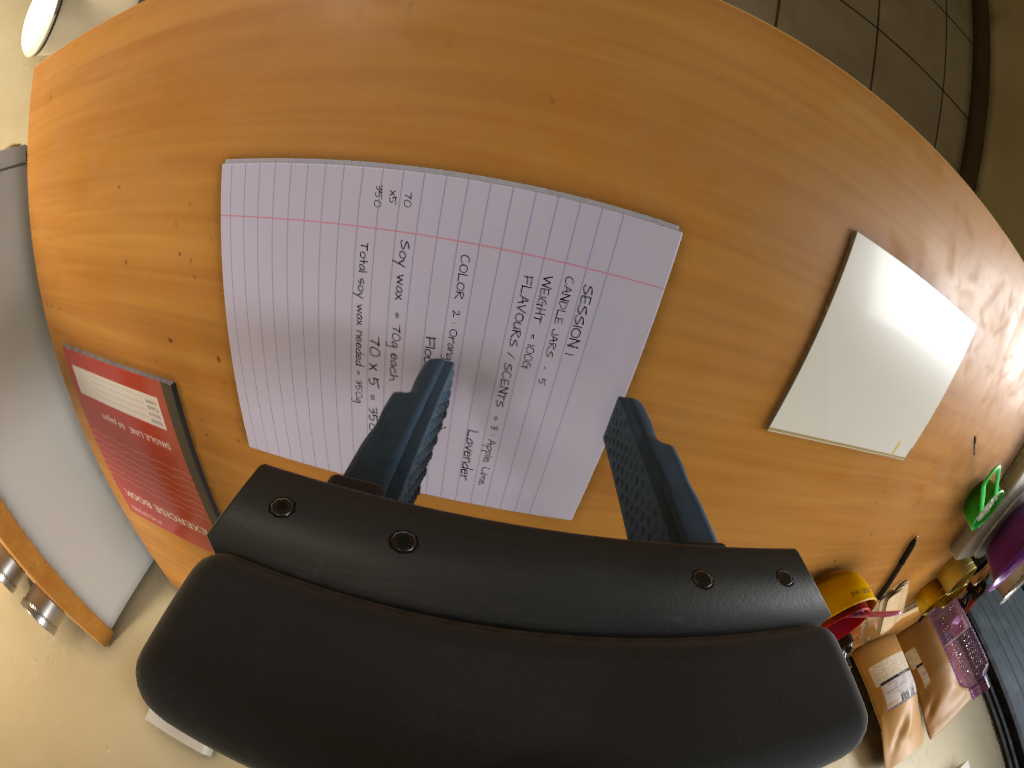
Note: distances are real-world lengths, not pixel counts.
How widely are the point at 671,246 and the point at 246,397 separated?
22.9 cm

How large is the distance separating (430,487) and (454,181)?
15.8 centimetres

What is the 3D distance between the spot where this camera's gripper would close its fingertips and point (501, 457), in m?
0.062

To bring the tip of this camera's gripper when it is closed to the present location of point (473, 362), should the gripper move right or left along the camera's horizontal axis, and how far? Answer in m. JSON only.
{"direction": "left", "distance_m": 0.025}

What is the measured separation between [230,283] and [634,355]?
0.644 ft

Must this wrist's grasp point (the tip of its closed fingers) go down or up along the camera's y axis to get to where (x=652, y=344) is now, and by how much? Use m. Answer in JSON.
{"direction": "up", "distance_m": 0.024}

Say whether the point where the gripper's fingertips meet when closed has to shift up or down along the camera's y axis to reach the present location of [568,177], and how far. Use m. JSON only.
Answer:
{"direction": "up", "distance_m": 0.086}

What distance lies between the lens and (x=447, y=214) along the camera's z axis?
14.5 centimetres

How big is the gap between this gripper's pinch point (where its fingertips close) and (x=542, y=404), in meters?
0.035

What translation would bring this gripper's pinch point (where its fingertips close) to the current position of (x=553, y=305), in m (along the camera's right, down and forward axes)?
(0.009, -0.039, 0.010)

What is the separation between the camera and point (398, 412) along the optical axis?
0.108 m

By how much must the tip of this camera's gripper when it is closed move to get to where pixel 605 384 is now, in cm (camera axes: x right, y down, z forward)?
(3.5, -0.6, 2.7)

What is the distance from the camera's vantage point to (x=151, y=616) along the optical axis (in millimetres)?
336

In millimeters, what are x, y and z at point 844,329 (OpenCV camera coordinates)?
(170, -28, 157)

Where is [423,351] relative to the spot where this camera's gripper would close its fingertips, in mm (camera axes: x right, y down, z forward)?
(-47, -21, 24)

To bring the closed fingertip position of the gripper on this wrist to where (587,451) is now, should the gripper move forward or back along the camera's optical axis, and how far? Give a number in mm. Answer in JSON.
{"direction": "forward", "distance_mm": 47}

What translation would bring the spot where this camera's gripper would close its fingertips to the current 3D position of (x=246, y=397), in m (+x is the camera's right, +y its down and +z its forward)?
(-0.159, 0.001, 0.044)

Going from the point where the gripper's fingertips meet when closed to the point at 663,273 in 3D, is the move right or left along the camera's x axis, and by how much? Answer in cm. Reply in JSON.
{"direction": "right", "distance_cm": 5.4}

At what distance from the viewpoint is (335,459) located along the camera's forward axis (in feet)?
0.700

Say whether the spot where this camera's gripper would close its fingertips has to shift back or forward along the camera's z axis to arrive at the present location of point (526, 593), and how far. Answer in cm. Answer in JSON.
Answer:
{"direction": "back", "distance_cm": 10.0}
